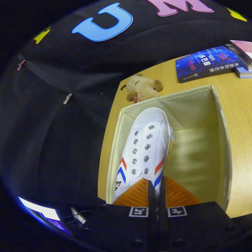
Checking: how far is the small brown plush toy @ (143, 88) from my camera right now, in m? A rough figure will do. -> 0.47 meters
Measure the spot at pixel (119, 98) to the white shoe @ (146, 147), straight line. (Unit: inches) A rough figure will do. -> 25 inches
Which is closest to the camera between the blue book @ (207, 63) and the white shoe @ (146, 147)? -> the white shoe
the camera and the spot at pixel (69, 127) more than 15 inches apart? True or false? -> true
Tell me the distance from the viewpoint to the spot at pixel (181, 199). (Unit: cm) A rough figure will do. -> 7 centimeters
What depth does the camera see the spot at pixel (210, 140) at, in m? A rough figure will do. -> 0.23 meters
